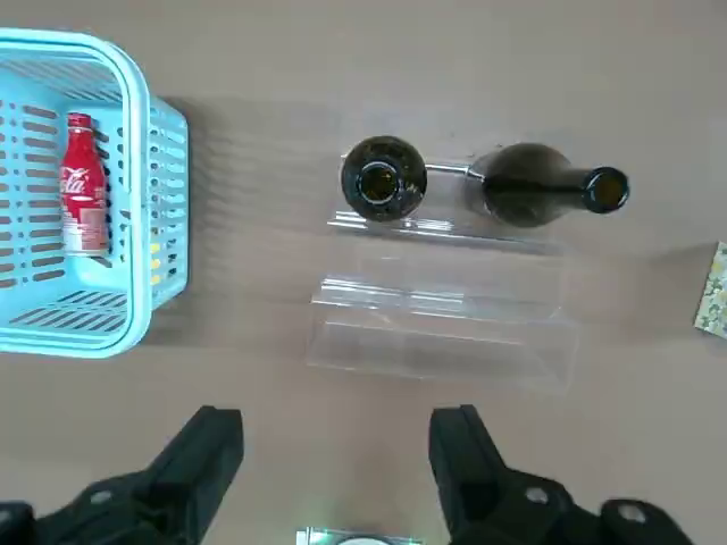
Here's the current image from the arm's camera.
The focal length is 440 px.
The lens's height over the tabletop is 60.2 cm.
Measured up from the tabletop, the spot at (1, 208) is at 11.4 cm.
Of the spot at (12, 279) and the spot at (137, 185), the spot at (137, 185) is higher.
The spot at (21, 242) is 9.2 cm above the tabletop.
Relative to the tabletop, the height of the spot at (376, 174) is 25.2 cm.
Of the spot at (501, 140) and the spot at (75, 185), the spot at (75, 185) is higher.
